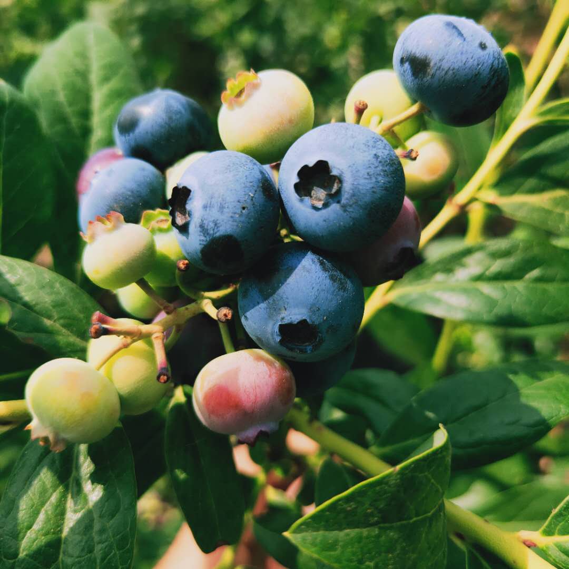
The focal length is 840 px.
Query: How far does the green unripe fruit @ <130, 371> sit from the cluster of blueberries @ <265, 226>? Tell me briefly.
Result: Straight line: 2.5cm.
Query: Work out how far the green unripe fruit @ <130, 371> is from the camera's viewpoint. Tell me briefly.
Result: I'd estimate 10.4cm.
Query: Find the depth of the green leaf @ <78, 113>. Tell me briefly.
Result: The depth is 15.2cm.
Query: From where this photo was taken, how far away is the cluster of blueberries @ <265, 226>? Tell me briefly.
Result: Somewhere near 10.0cm.
Query: Find the distance between the ripe blue blueberry @ <341, 186> and the camera. Tell me briefly.
Result: I'd estimate 9.8cm.
